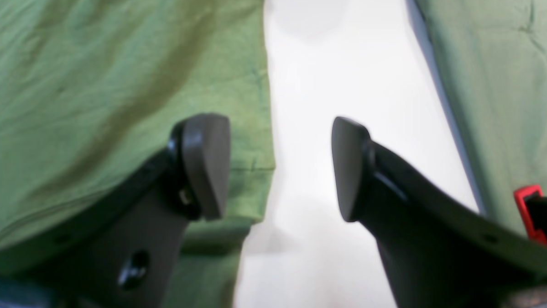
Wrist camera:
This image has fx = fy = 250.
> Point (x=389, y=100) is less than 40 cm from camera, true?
Yes.
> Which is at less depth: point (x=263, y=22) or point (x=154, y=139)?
Point (x=154, y=139) sits closer.
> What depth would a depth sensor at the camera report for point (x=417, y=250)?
6.3 cm from the camera.
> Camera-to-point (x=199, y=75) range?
Close to 18.4 cm.
